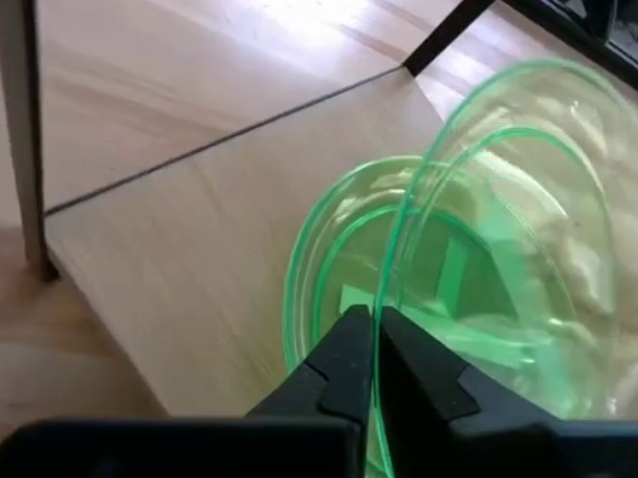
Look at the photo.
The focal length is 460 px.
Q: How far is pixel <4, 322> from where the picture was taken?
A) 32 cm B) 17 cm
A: B
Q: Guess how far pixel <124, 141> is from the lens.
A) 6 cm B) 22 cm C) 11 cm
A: B
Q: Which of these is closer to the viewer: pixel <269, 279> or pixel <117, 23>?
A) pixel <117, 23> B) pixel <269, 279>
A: B
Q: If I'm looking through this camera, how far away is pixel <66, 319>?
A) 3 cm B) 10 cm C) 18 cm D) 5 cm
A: C
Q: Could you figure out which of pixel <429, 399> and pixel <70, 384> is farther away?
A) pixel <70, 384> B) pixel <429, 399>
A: A
